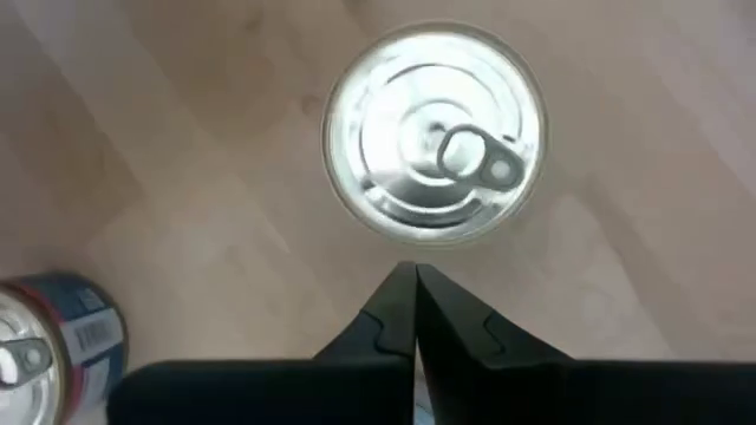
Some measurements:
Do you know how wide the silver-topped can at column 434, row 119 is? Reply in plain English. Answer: About 10.9 centimetres.
